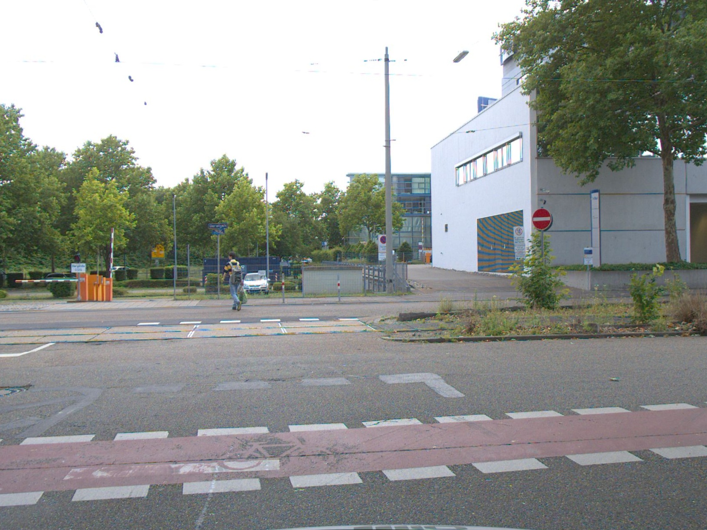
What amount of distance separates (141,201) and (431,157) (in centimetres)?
3498

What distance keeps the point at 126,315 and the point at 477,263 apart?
29.8 metres

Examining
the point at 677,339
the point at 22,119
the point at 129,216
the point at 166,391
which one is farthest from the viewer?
the point at 22,119

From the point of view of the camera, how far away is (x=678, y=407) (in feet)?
23.0

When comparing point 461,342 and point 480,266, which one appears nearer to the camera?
point 461,342

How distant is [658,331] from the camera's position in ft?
44.2

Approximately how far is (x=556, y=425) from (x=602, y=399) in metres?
1.30

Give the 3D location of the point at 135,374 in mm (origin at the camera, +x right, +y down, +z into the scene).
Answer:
(-2933, 1409, 9705)

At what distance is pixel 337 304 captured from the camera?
25.1m

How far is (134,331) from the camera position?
1640 cm

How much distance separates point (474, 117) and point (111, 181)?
155 ft

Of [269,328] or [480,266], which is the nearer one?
[269,328]

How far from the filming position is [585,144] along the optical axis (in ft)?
94.8

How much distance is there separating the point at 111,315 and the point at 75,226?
158 ft

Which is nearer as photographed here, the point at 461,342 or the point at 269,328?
the point at 461,342

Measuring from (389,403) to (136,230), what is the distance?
249 ft

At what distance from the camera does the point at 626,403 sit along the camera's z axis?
7.32 m

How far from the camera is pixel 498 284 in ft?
111

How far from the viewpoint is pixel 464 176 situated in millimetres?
49763

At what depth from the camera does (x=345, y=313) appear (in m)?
21.1

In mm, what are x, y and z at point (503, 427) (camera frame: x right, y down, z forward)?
(1353, 1406, 6432)

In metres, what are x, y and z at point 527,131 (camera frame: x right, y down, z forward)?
(9.19, -6.71, 37.35)

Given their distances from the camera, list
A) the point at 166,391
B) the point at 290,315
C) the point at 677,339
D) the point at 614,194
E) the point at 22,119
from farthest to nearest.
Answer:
the point at 22,119 > the point at 614,194 > the point at 290,315 > the point at 677,339 > the point at 166,391
